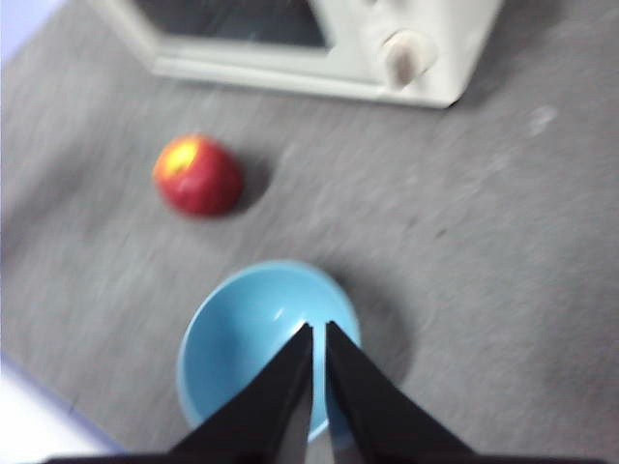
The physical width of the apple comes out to 77 mm.
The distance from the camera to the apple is 359 mm.
